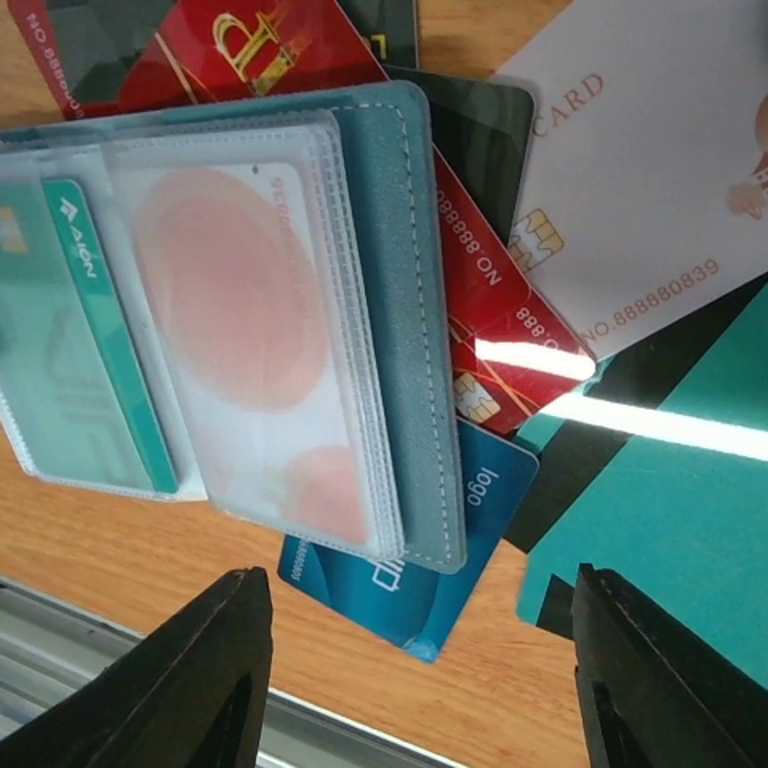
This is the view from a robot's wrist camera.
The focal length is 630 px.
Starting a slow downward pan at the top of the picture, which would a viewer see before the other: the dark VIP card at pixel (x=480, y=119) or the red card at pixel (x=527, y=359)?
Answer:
the dark VIP card
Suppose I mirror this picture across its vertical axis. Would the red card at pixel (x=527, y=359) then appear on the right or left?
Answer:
left
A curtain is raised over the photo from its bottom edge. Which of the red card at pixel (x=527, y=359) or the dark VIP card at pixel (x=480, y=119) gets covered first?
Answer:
the red card
